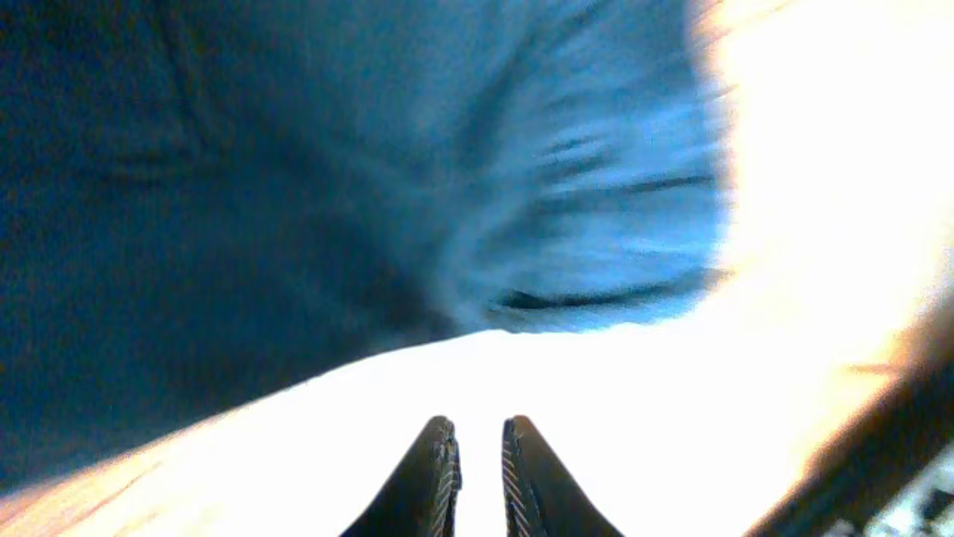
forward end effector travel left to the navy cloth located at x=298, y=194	1.5 inches
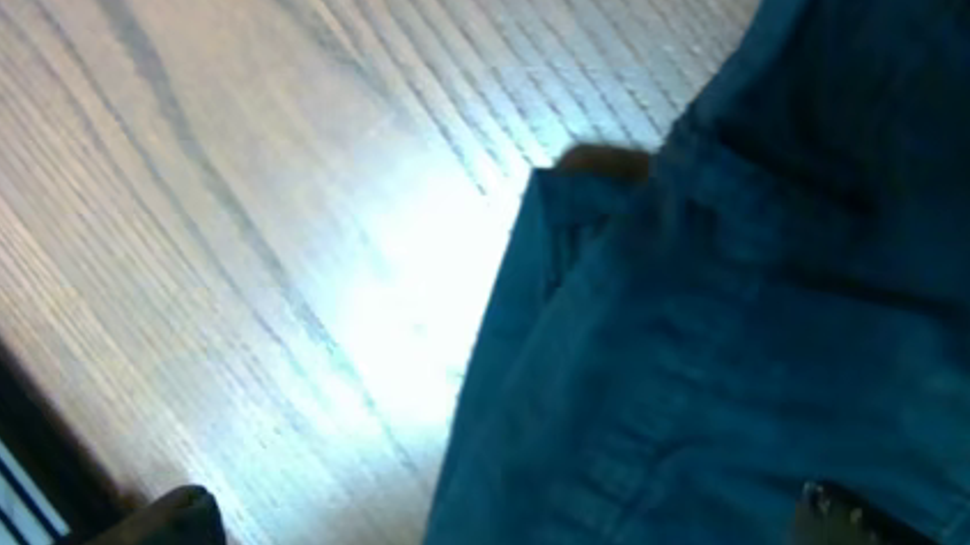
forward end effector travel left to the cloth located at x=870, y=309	2.5 inches
